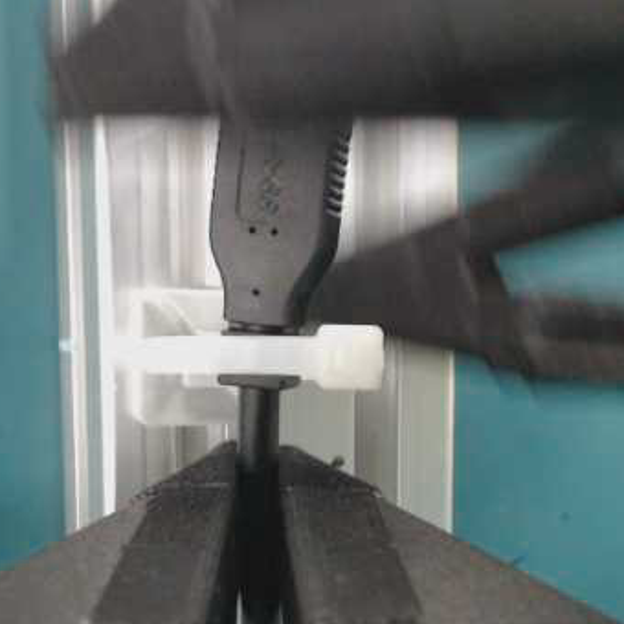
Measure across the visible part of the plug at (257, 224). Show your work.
Actual size ~ 1.6 cm
Endpoints: (209, 220), (337, 231)
Apparent size = sqrt((337 - 209)**2 + (231 - 220)**2) = 128 px
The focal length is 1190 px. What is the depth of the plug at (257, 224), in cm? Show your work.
Depth = focal length * actual size / apparent size = 1190 * 1.6 / 128 = 14.9 cm
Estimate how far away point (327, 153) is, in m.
0.149
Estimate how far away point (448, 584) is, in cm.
9.8
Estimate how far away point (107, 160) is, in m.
0.172
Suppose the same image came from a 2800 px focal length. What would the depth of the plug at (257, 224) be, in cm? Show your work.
Depth = focal length * actual size / apparent size = 2800 * 1.6 / 128 = 35.0 cm
